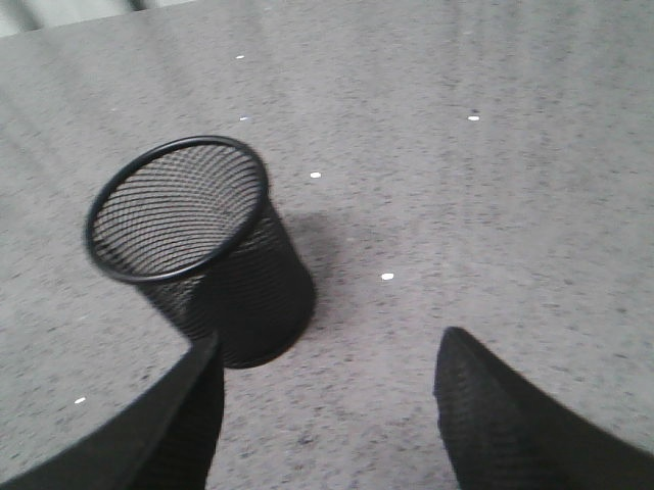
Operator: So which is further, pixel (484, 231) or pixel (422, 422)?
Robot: pixel (484, 231)
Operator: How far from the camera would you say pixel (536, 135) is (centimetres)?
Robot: 33.5
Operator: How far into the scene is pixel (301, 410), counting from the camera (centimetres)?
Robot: 25.3
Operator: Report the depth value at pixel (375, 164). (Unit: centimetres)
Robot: 35.4
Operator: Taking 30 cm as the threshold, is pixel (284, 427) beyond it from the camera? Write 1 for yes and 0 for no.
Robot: 0
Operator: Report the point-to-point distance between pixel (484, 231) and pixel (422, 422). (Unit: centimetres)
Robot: 11.8
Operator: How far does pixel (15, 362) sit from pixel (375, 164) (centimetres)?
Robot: 26.5
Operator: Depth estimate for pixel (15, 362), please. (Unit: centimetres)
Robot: 31.3
